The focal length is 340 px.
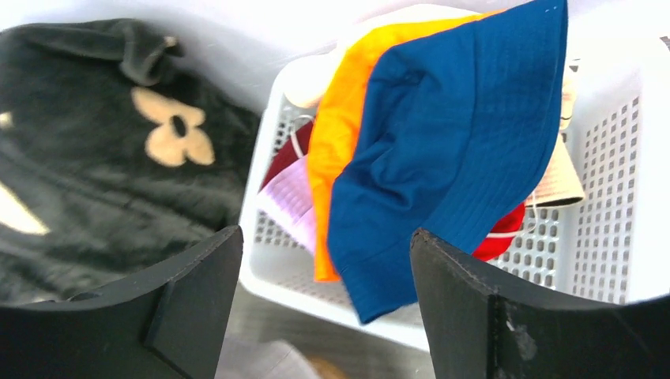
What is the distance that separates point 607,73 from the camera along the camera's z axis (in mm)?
267

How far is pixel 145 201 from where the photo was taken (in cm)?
35.2

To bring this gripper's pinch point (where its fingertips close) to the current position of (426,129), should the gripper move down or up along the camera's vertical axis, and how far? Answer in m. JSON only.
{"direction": "up", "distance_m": 0.068}

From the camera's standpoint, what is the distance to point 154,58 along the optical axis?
314 millimetres

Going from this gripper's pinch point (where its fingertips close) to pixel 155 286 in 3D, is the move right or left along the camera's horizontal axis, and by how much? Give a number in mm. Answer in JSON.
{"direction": "left", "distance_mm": 39}

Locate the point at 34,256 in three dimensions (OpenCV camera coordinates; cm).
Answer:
(-29.7, 6.3, 33.8)

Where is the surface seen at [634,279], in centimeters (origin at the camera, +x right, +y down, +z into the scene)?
(20.0, 5.6, 22.3)

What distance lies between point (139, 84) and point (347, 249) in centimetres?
26.0

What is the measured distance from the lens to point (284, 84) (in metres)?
0.382

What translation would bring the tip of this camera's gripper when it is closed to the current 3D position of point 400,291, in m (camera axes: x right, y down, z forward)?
(0.061, 0.064, 0.138)

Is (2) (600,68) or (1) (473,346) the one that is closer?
(1) (473,346)

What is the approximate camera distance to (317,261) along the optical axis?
1.091ft

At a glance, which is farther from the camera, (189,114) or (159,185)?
(189,114)

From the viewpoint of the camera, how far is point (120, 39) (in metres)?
0.306

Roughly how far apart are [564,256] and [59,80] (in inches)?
18.68

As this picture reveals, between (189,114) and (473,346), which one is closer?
(473,346)

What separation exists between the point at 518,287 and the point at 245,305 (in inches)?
17.88

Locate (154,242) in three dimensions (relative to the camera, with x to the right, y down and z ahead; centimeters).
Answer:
(-20.2, 5.6, 39.0)

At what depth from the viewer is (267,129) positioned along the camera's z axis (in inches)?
15.30

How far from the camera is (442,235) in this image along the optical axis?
30.1cm

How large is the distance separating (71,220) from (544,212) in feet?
1.516

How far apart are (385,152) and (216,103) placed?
256 millimetres

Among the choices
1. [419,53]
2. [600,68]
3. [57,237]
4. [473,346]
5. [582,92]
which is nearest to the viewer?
[473,346]

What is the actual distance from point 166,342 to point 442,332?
0.080 m

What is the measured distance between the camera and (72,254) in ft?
1.134

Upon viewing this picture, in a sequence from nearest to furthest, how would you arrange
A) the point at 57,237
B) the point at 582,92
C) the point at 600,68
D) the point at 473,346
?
the point at 473,346 < the point at 600,68 < the point at 582,92 < the point at 57,237

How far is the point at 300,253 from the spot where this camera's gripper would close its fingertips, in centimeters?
28.2
